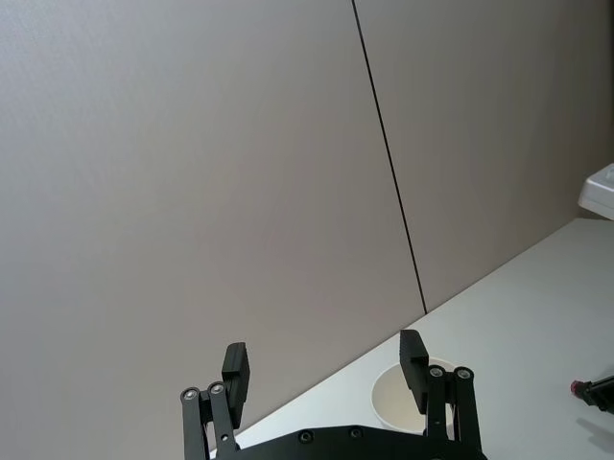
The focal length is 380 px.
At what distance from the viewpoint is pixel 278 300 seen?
1.639 ft

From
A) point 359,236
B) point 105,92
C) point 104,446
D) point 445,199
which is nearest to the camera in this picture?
point 105,92

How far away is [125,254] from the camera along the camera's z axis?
405 millimetres

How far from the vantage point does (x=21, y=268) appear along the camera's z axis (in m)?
0.361

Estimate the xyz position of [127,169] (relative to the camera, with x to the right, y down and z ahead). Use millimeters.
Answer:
(-191, -58, 396)

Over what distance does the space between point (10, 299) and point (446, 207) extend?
0.579m

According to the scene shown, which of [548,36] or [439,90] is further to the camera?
[548,36]

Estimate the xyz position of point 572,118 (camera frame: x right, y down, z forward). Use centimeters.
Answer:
(50.7, -20.4, 71.9)

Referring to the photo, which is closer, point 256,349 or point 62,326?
point 62,326

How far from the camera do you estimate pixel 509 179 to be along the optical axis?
26.43 inches

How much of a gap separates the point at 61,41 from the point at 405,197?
1.509 ft

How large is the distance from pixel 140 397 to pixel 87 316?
114 mm

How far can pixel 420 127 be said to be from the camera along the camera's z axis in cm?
56.9

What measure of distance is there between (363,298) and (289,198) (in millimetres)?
193

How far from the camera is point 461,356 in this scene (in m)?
0.510

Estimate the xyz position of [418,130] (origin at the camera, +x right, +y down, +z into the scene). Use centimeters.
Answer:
(16.6, -14.1, 56.8)

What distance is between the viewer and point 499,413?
16.24 inches

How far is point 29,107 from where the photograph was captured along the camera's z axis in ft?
1.148

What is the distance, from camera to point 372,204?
549mm

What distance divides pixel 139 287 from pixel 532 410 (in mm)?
448

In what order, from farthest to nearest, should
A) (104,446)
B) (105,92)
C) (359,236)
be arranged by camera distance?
1. (359,236)
2. (104,446)
3. (105,92)

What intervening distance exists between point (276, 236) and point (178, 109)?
189mm

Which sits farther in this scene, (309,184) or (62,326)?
(309,184)
